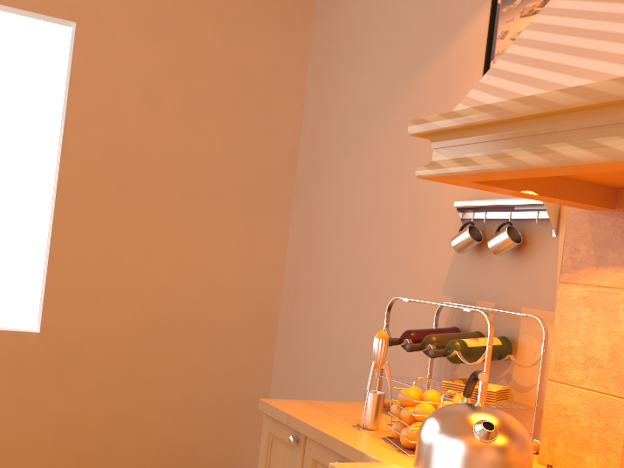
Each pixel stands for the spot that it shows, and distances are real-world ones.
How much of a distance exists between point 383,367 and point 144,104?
1875 millimetres

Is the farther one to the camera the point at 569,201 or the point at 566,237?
the point at 566,237

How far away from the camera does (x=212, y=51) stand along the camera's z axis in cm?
365

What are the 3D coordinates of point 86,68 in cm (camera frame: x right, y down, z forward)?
(-99, -73, 338)

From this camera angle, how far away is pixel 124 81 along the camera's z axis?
3455 mm

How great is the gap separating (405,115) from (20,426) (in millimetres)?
2088

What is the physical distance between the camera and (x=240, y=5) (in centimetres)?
371

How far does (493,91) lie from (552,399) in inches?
33.4

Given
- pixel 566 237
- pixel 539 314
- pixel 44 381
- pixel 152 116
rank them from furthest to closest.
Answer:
pixel 152 116
pixel 44 381
pixel 539 314
pixel 566 237

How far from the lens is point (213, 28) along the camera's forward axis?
3.65m

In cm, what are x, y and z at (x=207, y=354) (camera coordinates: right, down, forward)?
(-50, 57, 366)

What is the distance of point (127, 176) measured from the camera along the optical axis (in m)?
3.47

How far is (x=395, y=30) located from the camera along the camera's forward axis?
126 inches

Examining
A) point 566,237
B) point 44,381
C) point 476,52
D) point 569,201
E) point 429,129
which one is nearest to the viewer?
point 429,129

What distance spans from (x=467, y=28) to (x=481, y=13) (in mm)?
77

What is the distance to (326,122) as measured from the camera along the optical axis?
3.64 metres

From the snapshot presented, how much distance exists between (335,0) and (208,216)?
1.19 metres

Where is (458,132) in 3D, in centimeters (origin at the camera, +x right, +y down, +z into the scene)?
(31, -21, 166)

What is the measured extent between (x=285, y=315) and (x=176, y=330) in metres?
0.54

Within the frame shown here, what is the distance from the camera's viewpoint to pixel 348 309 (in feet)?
10.7

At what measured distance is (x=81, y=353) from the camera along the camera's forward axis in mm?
3380

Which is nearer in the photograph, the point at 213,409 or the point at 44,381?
the point at 44,381

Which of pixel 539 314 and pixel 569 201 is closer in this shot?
pixel 569 201
